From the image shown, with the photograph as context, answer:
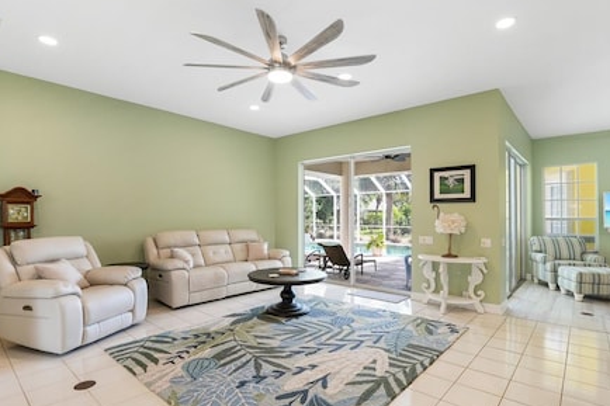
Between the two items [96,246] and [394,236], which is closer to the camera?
[96,246]

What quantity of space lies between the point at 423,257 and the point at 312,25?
3.23 metres

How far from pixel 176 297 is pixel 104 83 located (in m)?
2.97

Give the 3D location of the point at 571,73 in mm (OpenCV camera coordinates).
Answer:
(3108, -1489, 3886)

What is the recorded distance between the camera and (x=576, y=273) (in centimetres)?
494

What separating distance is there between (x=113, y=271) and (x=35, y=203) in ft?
4.75

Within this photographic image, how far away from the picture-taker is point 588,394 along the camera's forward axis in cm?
229

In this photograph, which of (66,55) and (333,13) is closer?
(333,13)

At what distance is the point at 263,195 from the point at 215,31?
4.12m

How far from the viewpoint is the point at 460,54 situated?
3.46 metres

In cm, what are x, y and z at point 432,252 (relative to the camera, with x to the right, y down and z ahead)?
(191, 76, 484)

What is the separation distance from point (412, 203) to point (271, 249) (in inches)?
118

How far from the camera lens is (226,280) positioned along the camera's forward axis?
488 centimetres

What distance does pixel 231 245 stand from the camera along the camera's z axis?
229 inches

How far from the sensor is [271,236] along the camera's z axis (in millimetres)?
6976

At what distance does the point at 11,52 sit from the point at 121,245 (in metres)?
2.59

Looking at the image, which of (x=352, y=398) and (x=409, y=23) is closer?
(x=352, y=398)

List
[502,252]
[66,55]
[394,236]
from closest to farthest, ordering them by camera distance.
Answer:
[66,55], [502,252], [394,236]

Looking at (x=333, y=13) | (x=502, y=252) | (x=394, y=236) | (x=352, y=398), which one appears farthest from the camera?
(x=394, y=236)

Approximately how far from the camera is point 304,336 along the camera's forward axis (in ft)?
11.1

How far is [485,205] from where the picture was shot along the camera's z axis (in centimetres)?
438

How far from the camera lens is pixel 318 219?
701cm

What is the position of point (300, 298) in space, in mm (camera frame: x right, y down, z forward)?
(-84, 1519, 4978)
